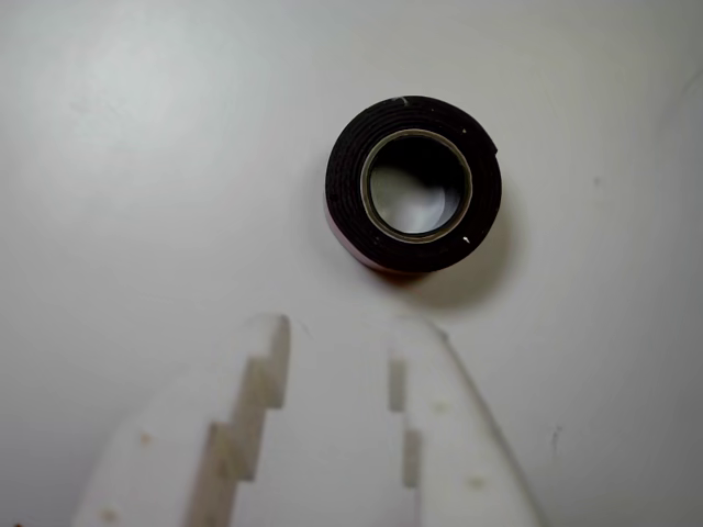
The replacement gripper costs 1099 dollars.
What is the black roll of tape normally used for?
Sticking or sealing things
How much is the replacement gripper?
1099 dollars
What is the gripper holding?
The gripper isn't holding anything; its jaws are open and empty.
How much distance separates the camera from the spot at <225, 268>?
The camera is 171 millimeters from the spot at <225, 268>.
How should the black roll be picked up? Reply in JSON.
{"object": "black roll", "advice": "Grip it gently by opposite outer sides, without crushing it."}
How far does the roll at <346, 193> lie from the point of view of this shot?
I'd estimate 152 millimeters.
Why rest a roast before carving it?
Resting lets the juices settle so the meat stays moist when cut.
